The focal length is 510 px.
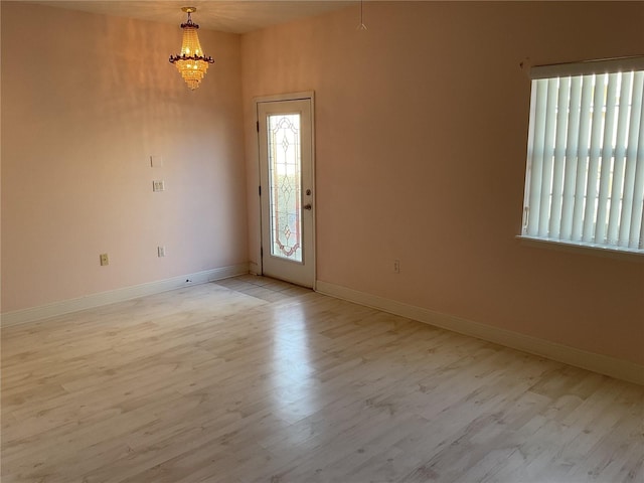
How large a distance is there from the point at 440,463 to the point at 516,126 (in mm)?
2390

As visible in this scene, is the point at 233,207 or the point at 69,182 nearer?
the point at 69,182

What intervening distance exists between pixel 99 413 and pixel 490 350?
274 centimetres

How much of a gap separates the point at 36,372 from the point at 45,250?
4.73 ft

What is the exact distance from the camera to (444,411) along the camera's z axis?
3.04 meters

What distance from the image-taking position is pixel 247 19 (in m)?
5.04

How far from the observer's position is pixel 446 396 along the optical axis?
320cm

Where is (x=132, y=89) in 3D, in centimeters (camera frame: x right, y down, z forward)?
(-187, -150, 507)

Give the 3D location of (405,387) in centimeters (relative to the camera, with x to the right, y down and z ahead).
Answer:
(54, 95, 332)

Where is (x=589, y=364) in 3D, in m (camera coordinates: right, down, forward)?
(1.85, 0.85, 3.56)

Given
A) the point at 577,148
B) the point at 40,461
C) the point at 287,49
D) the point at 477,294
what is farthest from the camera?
the point at 287,49

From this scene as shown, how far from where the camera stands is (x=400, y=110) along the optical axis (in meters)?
4.41

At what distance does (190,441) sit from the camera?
2.76m

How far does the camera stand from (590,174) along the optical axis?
339 cm

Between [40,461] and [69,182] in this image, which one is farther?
[69,182]

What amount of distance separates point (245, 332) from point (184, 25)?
8.62 feet

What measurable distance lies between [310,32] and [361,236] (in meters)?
2.07

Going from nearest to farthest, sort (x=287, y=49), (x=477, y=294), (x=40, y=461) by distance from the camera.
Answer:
(x=40, y=461)
(x=477, y=294)
(x=287, y=49)

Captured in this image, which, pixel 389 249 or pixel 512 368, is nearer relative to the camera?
pixel 512 368

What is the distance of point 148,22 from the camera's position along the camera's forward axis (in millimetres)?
5051

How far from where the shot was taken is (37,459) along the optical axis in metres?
2.62

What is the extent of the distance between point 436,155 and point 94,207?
3225mm

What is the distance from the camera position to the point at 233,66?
230 inches
